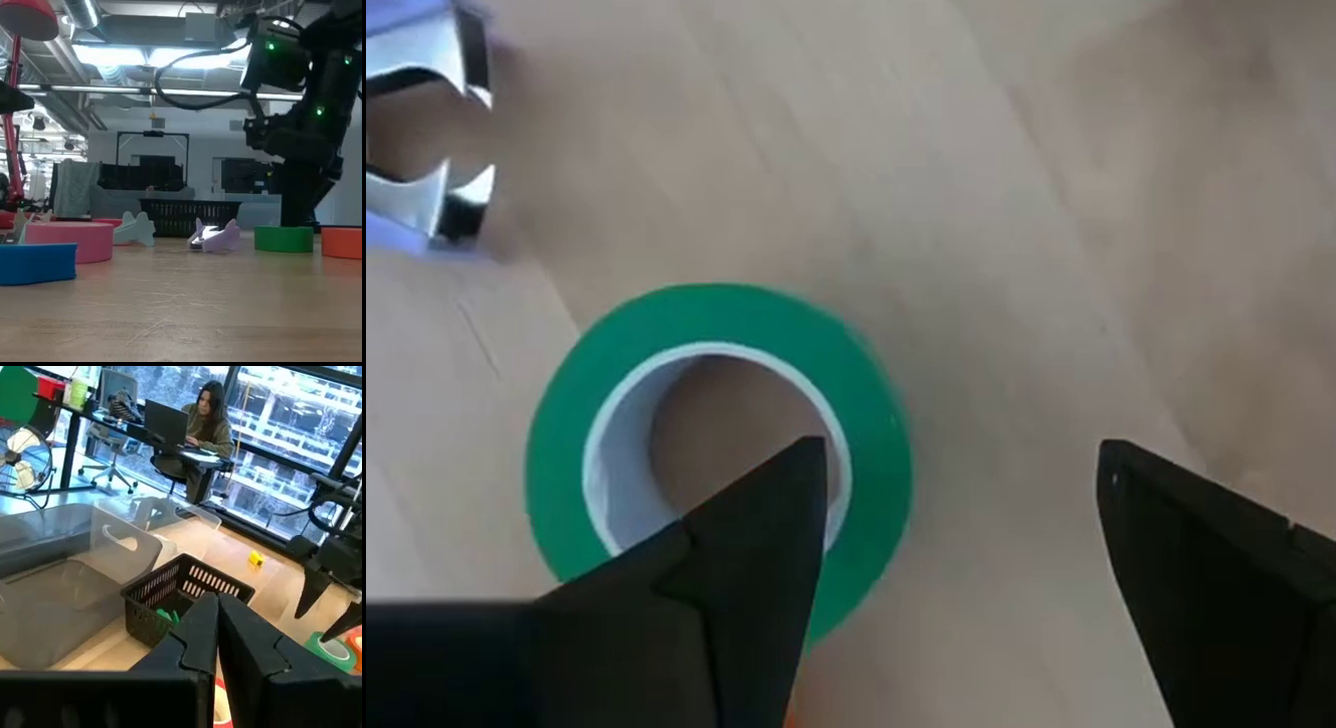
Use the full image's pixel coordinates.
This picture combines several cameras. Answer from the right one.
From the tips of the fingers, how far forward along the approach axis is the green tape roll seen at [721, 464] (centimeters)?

About 1.8 cm along the axis.

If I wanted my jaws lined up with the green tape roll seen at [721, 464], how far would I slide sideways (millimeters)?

47 mm left to line up with the green tape roll seen at [721, 464].

